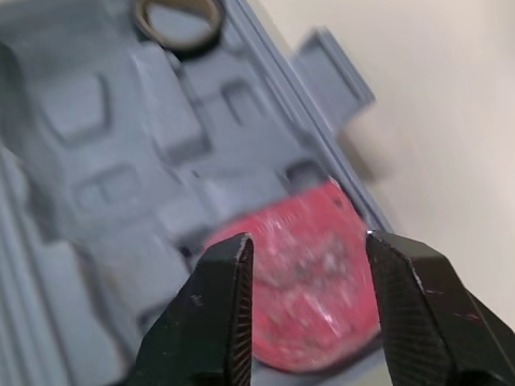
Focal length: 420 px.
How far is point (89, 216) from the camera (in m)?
0.161
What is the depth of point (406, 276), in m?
0.074
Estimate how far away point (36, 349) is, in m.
0.134
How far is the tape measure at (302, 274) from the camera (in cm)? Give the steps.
Real size ≈ 5.9 cm
Endpoints: (270, 204), (342, 360)
Size in pixels = √((342 - 270)² + (360 - 204)²) = 172 px
Distance from the camera = focal length × real size / size in pixels = 420 × 5.9 / 172 = 14.4 cm
